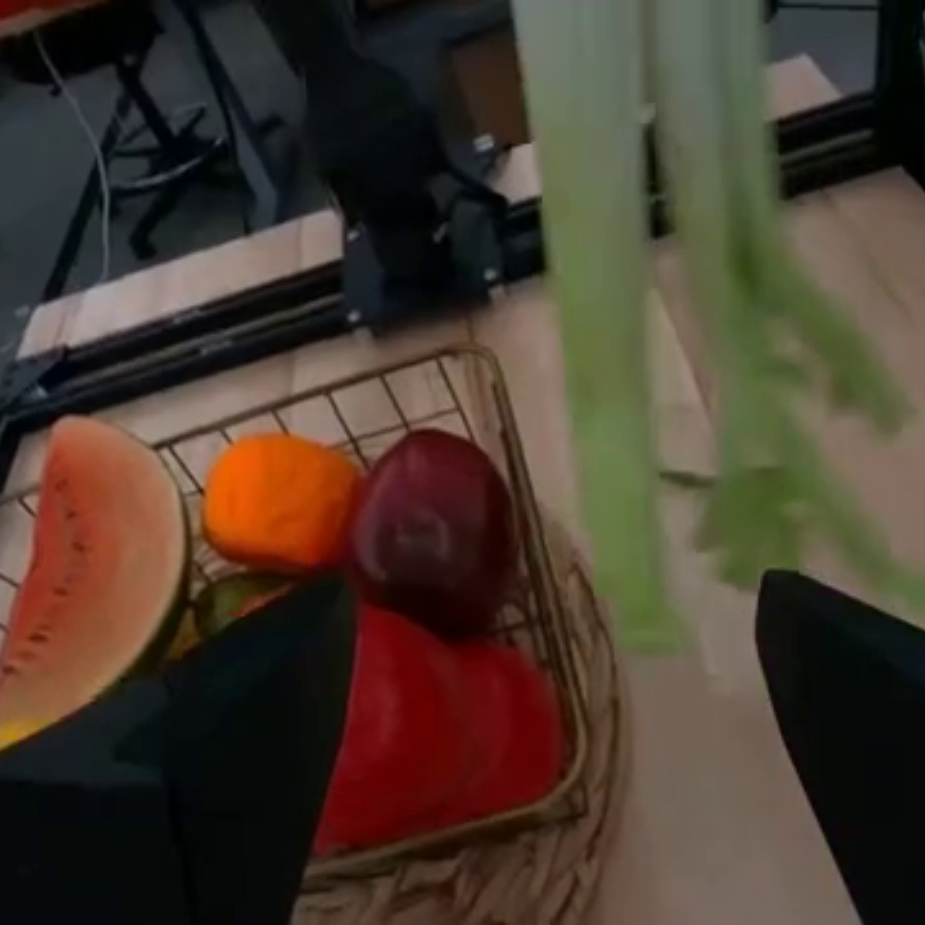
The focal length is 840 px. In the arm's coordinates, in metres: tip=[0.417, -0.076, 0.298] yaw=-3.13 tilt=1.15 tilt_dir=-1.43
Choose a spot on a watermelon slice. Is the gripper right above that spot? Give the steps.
Watermelon slice: pixel (91, 579)
Going straight down, the gripper lands: below the image
Offset right in the image ≈ -0.229 m
Offset up in the image ≈ 0.152 m
Image right, in the arm's axes = (cos(yaw), sin(yaw)) = (cos(-3.13), sin(-3.13)) = (-1.000, -0.012)
Image up, in the arm's axes = (-sin(yaw), cos(yaw)) = (0.012, -1.000)
Move = offset right × image right + offset up × image up = -0.229 × (-1.000, -0.012) + 0.152 × (0.012, -1.000) = (0.231, -0.149) m
Target = tip + move = (0.417, -0.076) + (0.231, -0.149) = (0.648, -0.225) m
Distance to move = √(0.231² + (-0.149)²) = 0.275 m
Lined up (within 0.02 m)? 0.275 ≥ 0.02, so no
